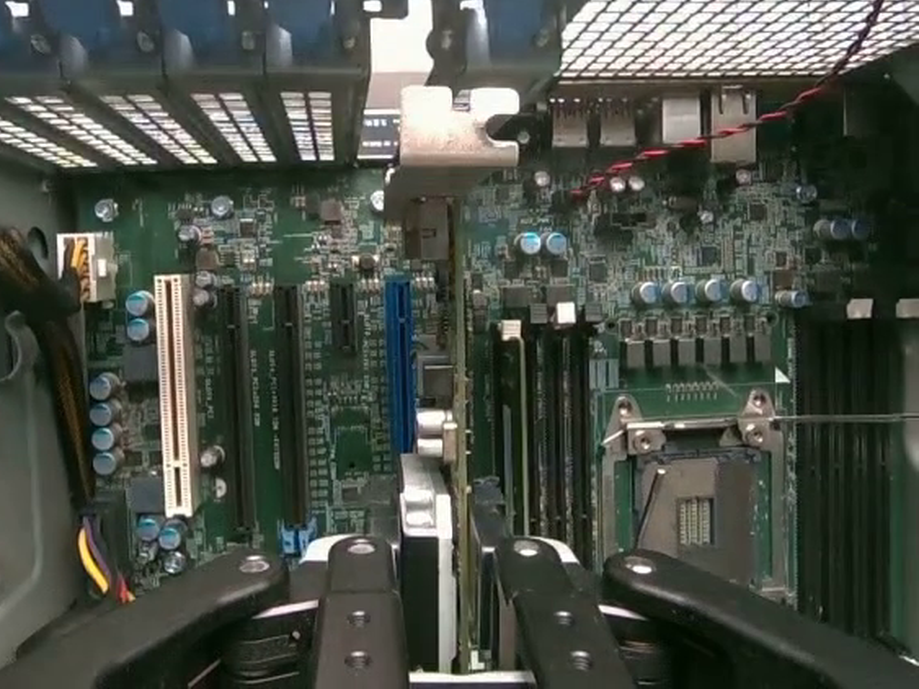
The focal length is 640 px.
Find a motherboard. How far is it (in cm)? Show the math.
Pixel: (268, 350)
Edges: (89, 391), (794, 371)
Apparent size = sqrt((794 - 89)**2 + (391 - 371)**2) = 705 px
Physical size ~ 27.4 cm
Depth = focal length * physical size / apparent size = 640 * 27.4 / 705 = 24.9 cm
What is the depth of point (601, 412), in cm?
25.2
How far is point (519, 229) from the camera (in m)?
0.25
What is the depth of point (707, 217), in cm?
24.3
